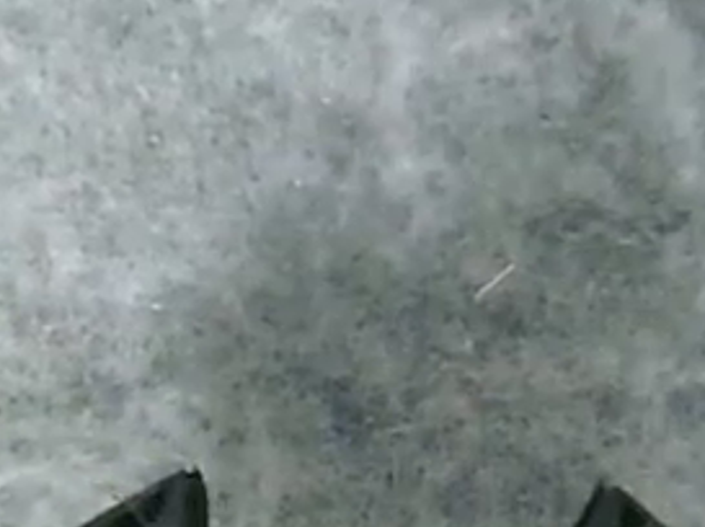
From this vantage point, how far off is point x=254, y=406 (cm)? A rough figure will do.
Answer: 14cm.
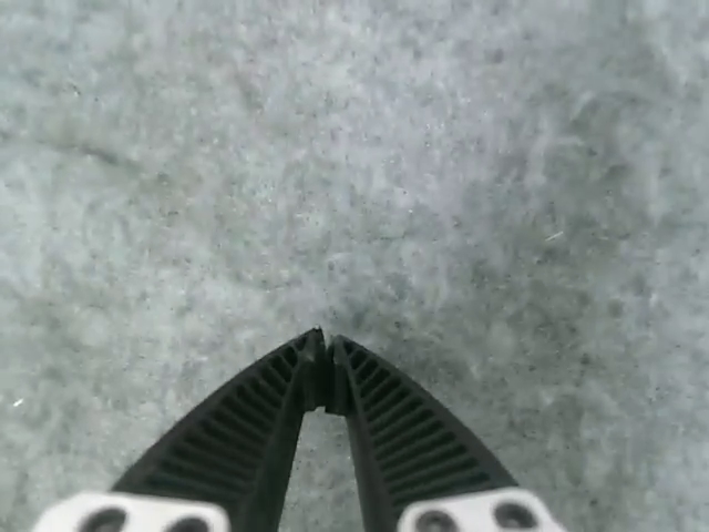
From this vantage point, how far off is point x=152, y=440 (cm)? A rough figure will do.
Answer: 13cm.
